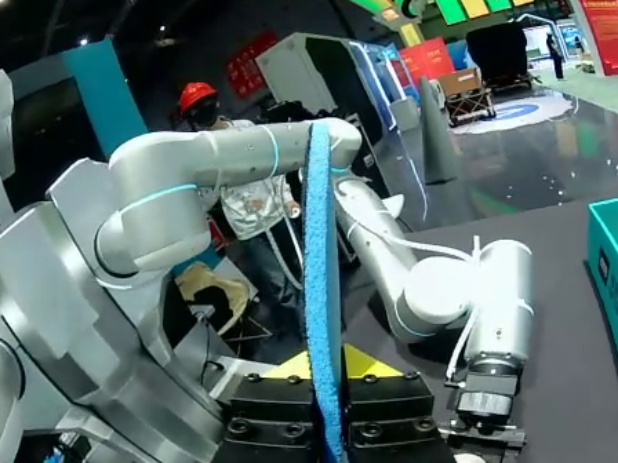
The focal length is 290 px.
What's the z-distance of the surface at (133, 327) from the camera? 0.528 meters
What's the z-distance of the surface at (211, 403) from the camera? 0.763 meters
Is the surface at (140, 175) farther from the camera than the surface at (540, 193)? Nope
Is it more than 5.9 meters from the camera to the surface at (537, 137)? Nope
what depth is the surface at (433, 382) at 0.429 meters
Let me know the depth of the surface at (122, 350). 0.459 meters
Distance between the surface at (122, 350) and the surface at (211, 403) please 0.431 meters
